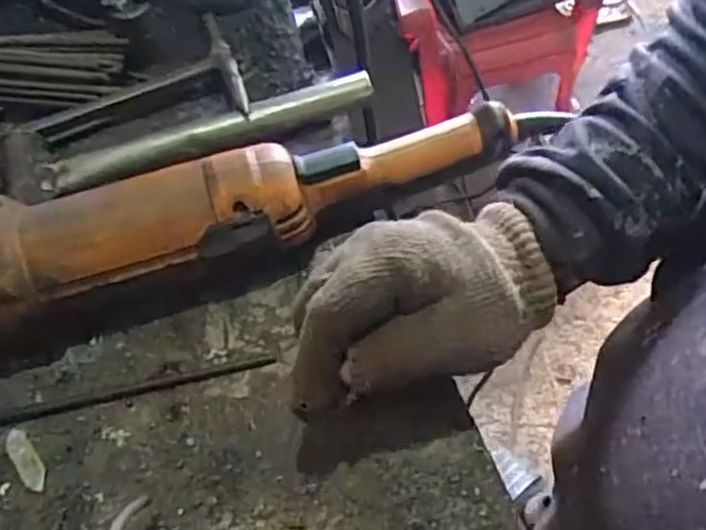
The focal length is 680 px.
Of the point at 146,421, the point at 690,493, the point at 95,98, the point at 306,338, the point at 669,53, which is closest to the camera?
the point at 690,493

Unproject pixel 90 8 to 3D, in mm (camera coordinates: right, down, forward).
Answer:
(-198, -194, 513)

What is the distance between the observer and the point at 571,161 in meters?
0.32

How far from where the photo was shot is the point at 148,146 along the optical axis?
43.4 cm

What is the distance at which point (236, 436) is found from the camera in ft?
1.18

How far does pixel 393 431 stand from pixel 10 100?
1.136 ft

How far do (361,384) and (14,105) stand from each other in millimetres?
340

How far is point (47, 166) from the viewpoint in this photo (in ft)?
1.42

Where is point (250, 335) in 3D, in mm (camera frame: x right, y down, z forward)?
(-59, 41, 389)

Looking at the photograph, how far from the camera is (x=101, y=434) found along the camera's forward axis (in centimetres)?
36.8

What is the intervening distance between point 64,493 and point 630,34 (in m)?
1.77

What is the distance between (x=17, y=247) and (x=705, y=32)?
1.151 ft

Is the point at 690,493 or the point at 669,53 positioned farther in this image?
the point at 669,53

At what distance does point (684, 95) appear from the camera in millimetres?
313

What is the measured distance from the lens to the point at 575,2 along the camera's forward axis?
56.06 inches

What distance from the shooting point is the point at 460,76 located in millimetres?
1441

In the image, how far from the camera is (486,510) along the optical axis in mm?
323

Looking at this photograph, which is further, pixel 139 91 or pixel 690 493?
pixel 139 91

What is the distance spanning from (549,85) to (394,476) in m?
1.36

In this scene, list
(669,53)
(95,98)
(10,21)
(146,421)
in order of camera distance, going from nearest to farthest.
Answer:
(669,53) < (146,421) < (95,98) < (10,21)

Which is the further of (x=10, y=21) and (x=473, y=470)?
(x=10, y=21)

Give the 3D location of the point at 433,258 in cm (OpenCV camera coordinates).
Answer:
(3.5, -0.3, 29.5)

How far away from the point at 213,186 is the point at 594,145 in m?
0.19
